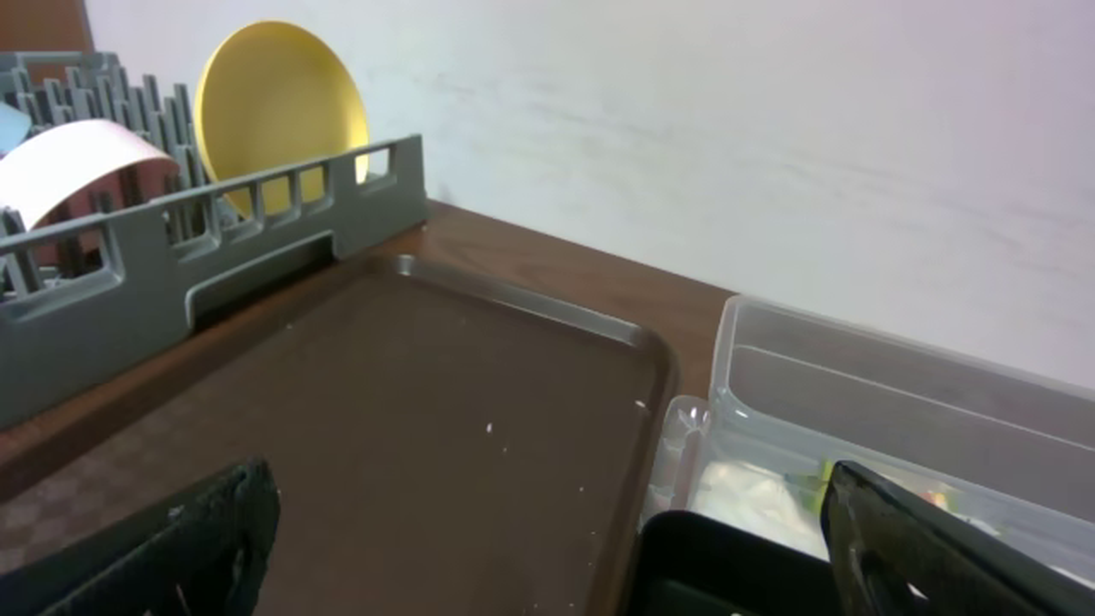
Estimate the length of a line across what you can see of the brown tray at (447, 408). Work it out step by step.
Physical size ≈ 32.5 cm
Opposite edges: (115, 435), (656, 435)
Size in the image = 656 − 115 = 541 px
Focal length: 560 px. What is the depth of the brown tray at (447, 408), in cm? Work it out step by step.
Distance from the camera = focal length × physical size / size in the image = 560 × 32.5 / 541 = 33.6 cm
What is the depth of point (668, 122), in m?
0.568
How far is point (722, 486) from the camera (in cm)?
31.1
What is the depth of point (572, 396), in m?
0.403
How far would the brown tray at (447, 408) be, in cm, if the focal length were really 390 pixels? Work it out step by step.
Distance from the camera = focal length × physical size / size in the image = 390 × 32.5 / 541 = 23.4 cm
